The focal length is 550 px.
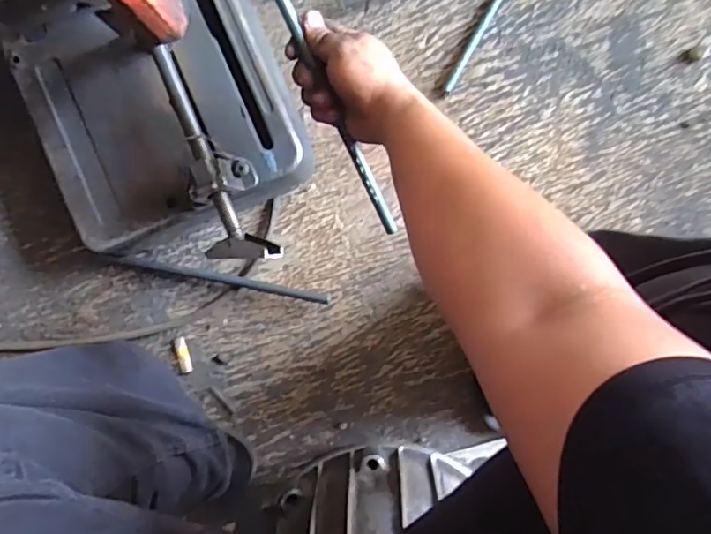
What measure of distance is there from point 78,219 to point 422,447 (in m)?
0.456

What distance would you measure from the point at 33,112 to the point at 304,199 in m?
0.298

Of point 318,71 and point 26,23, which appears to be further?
point 26,23

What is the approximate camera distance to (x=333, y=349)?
2.185 ft

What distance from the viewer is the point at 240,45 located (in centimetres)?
58.6

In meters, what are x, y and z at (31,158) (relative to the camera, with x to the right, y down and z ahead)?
(-0.372, -0.128, 0.662)

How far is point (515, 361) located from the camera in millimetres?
275

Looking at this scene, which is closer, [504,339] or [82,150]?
[504,339]

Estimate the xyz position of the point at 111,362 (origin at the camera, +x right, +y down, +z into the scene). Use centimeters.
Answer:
(-23.9, 9.2, 57.7)

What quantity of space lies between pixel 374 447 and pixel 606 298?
444mm

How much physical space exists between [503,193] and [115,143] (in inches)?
17.54

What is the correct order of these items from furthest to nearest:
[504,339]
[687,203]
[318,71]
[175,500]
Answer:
[687,203] > [175,500] > [318,71] > [504,339]

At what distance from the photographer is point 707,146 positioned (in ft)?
2.074

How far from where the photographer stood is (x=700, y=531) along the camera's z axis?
0.171m

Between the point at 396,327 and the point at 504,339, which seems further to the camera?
the point at 396,327

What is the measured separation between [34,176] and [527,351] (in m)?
0.621

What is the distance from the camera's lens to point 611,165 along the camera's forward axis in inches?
25.22

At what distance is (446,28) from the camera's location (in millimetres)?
639

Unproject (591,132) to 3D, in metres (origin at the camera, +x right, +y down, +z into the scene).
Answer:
(0.290, -0.164, 0.642)

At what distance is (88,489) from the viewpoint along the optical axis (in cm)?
43.1

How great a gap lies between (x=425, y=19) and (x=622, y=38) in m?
0.242

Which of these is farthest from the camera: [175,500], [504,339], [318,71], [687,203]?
[687,203]

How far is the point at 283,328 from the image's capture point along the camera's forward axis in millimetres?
670
